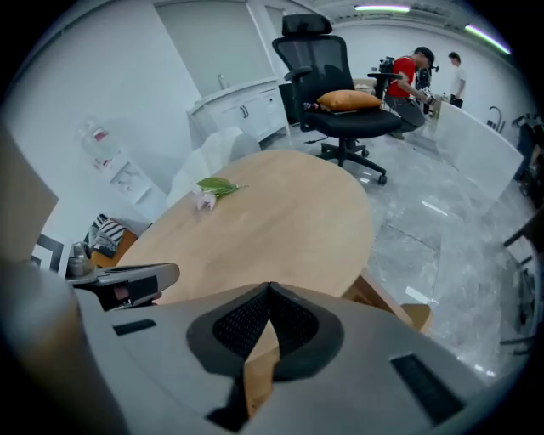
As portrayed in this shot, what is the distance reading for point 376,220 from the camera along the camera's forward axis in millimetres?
597

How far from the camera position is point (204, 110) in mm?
844

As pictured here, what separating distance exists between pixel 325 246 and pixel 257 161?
32.8 centimetres

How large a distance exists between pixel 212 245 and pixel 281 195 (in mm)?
173

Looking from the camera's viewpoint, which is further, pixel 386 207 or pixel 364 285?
pixel 386 207

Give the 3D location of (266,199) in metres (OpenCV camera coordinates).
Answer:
(-0.011, -0.048, 0.270)

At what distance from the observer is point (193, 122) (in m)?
1.084

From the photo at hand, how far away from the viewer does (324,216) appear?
20.6 cm

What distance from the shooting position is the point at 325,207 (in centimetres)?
21.4

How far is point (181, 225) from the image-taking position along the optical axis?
31.3 centimetres

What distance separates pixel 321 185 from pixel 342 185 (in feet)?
0.134

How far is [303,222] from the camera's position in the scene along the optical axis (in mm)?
211

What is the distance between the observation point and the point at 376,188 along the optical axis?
0.712 m

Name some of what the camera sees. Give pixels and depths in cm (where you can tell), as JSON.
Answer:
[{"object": "oval wooden table", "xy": [281, 221], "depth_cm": 22.5}, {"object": "orange cushion", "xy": [341, 98]}, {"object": "wooden drawer", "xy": [382, 302]}]

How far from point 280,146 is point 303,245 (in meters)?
1.592

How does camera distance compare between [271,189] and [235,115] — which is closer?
[271,189]

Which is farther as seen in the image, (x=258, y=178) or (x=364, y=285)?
(x=258, y=178)

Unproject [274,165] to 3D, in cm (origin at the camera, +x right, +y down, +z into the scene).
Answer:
(0.9, -15.8, 34.2)
